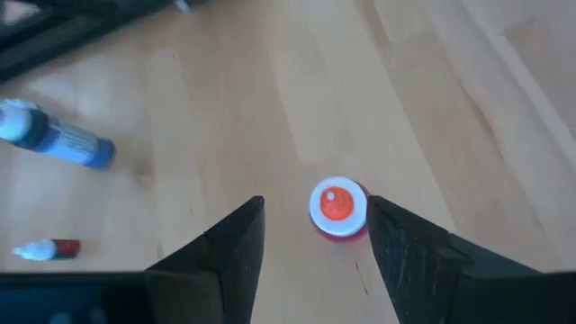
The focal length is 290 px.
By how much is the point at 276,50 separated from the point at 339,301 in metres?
0.229

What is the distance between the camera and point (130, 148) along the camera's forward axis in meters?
0.302

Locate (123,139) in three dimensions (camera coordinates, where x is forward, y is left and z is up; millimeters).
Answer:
(309, 175, 23)

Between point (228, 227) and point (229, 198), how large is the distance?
0.185 meters

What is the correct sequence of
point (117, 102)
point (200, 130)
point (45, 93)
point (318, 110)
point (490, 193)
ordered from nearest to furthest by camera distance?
1. point (490, 193)
2. point (318, 110)
3. point (200, 130)
4. point (117, 102)
5. point (45, 93)

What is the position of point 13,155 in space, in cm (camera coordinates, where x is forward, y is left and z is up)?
(35.3, 33.7, 0.7)

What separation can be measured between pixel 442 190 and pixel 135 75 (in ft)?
1.095

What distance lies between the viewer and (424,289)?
0.065 m

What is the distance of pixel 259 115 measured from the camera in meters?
0.271

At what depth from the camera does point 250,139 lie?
26.6 cm

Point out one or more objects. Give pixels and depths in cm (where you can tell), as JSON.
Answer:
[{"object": "red bottle", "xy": [337, 211]}, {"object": "blue bottle", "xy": [62, 139], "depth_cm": 25.7}]

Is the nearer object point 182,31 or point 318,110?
point 318,110

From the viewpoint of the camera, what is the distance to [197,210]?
261mm

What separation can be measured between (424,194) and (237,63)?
21.3cm

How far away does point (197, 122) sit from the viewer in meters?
0.288

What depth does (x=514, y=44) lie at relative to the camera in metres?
0.226

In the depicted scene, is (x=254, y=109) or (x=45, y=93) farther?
(x=45, y=93)

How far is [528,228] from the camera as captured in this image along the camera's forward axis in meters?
0.191
